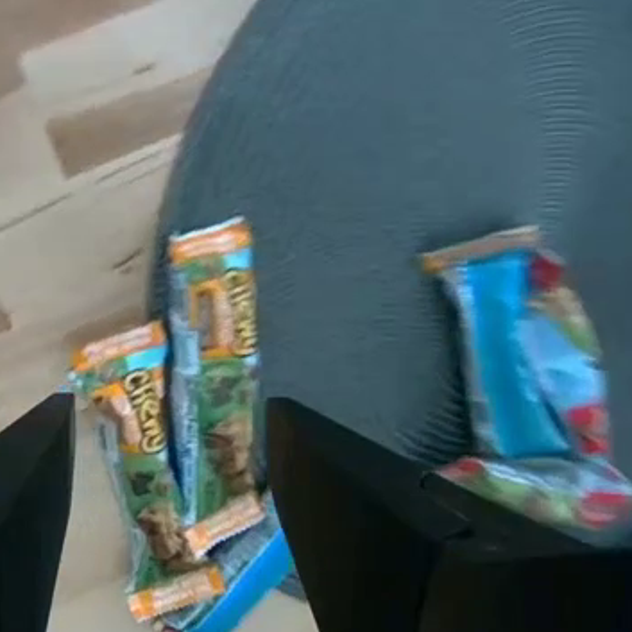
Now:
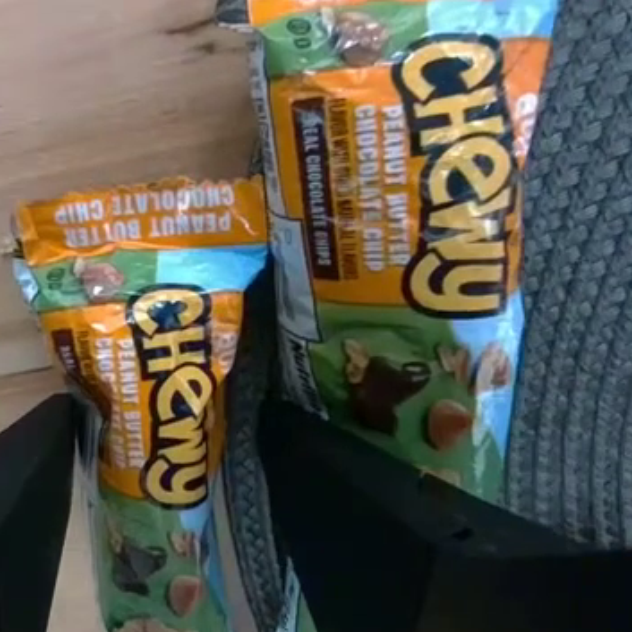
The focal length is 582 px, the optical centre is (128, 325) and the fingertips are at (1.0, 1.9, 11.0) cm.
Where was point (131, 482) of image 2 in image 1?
[136, 448]
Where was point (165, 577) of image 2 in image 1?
[155, 483]
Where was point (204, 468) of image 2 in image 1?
[162, 435]
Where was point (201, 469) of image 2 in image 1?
[161, 436]
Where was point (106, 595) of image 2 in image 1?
[131, 501]
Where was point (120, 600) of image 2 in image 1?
[138, 500]
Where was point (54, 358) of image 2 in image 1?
[95, 409]
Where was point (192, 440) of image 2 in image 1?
[155, 426]
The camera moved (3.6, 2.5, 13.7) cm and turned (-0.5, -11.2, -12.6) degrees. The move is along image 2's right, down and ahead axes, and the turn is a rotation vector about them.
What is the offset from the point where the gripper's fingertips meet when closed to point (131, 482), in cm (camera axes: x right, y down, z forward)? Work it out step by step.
Same point in image 1: (136, 448)
Lens distortion: small
Corrected for the turn = (136, 448) rotated by (0.5, 11.2, 12.6) degrees = (223, 456)
Disparity in x = 223 - 131 = 92 px
Pixels from centre = 223 - 128 = 95 px
Depth = (focal length · move right - pixels from centre · move ahead) / disparity = (582 · 3.6 - 95 · 13.7) / 92 = (2095.2 - 1301.5) / 92 = 793.7 / 92 = 8.6 cm
Right of the camera = (x - centre x) · depth / focal length = (131 - 128) · 8.6 / 582 = 0.0 cm
Down from the camera = (y - centre y) · depth / focal length = (482 - 325) · 8.6 / 582 = 2.3 cm
Offset = (right, down, depth) - fingertips = (0.0, 2.3, 8.6) - (1.0, 1.9, 11.0) = (-1.0, 0.4, -2.4) cm
Between the fingers? yes
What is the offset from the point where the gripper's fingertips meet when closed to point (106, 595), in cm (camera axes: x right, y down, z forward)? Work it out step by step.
Same point in image 1: (131, 501)
Lens distortion: small
Corrected for the turn = (131, 501) rotated by (0.5, 11.2, 12.6) degrees = (206, 507)
Disparity in x = 206 - 106 = 100 px
Pixels from centre = 206 - 128 = 78 px
Depth = (focal length · move right - pixels from centre · move ahead) / disparity = (582 · 3.6 - 78 · 13.7) / 100 = (2095.2 - 1068.6) / 100 = 1026.6 / 100 = 10.3 cm
Right of the camera = (x - centre x) · depth / focal length = (106 - 128) · 10.3 / 582 = -0.4 cm
Down from the camera = (y - centre y) · depth / focal length = (595 - 325) · 10.3 / 582 = 4.8 cm
Offset = (right, down, depth) - fingertips = (-0.4, 4.8, 10.3) - (1.0, 1.9, 11.0) = (-1.4, 2.9, -0.7) cm
Between the fingers? no
